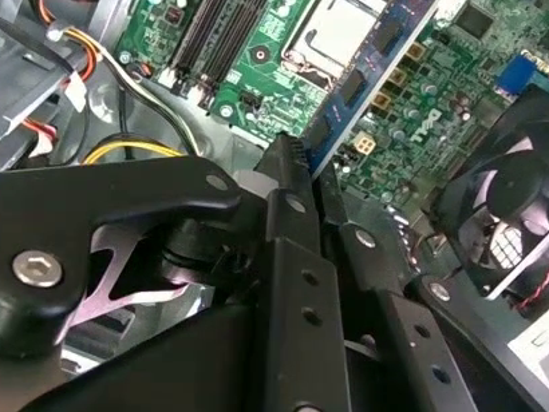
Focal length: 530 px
lens-to-spot at <164, 19> distance:
32 cm
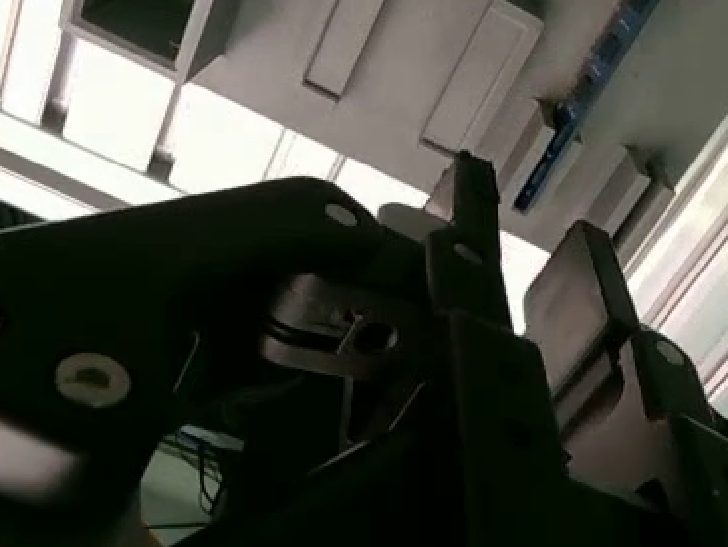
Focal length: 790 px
lens-to-spot at <651, 345> distance:
12 cm
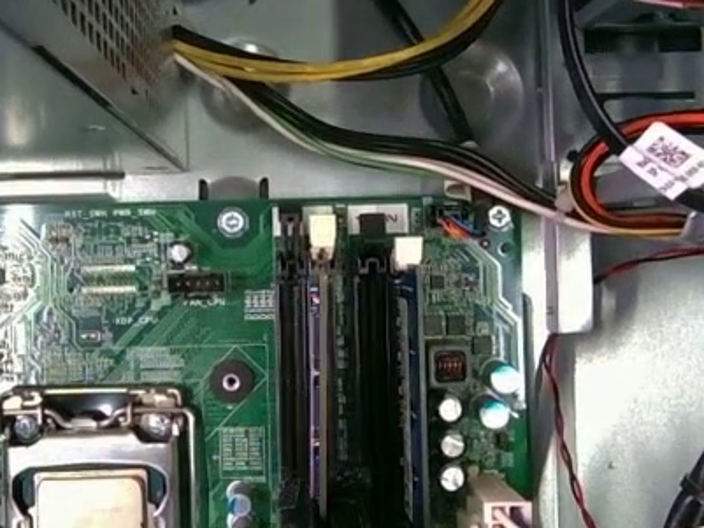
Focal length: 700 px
lens-to-spot at <209, 337> distance:
19 cm
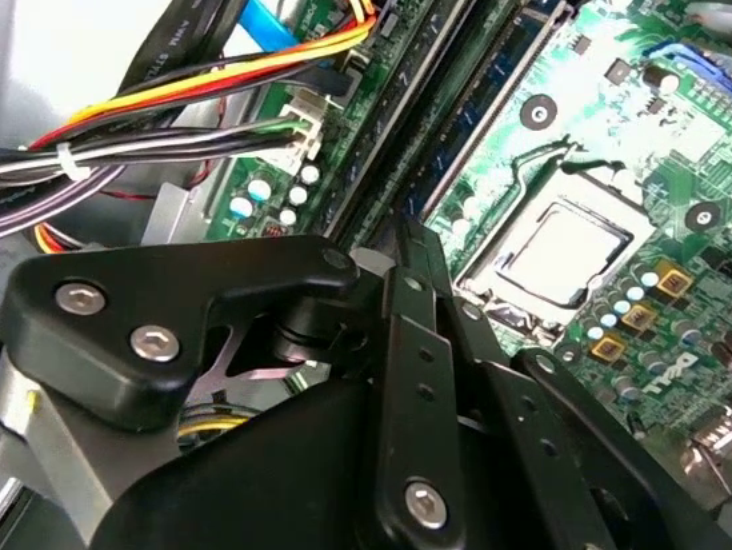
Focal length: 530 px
lens-to-spot at <186, 232> distance:
21 cm
